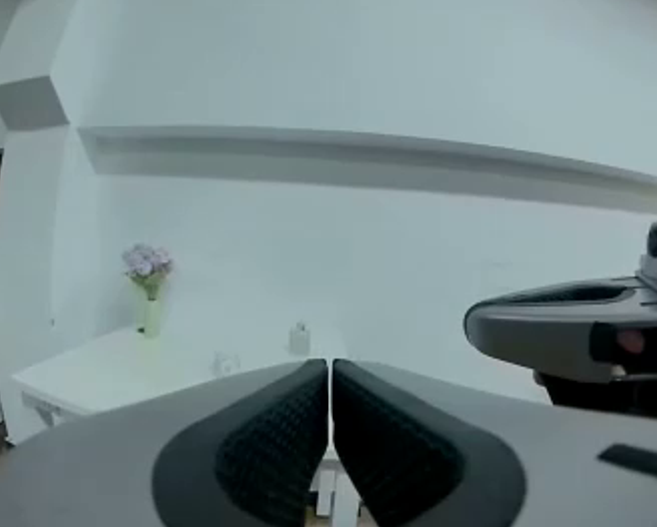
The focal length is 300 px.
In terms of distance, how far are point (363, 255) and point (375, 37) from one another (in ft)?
2.66

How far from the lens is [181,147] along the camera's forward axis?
1.06 metres

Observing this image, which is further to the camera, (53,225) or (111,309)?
(111,309)

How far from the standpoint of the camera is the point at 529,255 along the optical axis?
1128 mm

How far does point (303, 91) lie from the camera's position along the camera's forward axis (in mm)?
900

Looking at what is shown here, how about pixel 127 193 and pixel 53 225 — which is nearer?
pixel 53 225

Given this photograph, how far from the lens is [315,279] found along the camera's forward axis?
43.91 inches

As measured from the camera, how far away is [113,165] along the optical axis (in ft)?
3.49

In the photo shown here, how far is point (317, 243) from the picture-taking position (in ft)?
3.62

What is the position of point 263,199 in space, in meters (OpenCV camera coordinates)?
(-0.243, -0.235, 1.088)

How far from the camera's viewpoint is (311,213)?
109.6 cm

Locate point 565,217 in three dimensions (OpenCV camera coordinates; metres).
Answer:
(1.039, -0.166, 1.120)

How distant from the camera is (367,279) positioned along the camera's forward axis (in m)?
1.12

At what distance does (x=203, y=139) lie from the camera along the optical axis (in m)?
1.06

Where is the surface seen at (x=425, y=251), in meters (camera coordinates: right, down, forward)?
(0.366, -0.040, 1.116)

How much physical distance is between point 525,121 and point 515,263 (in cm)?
56.2

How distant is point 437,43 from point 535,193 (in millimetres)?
737

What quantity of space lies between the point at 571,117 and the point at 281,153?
1183 millimetres

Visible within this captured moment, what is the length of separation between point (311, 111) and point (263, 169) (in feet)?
0.97

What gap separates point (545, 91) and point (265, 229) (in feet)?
4.05
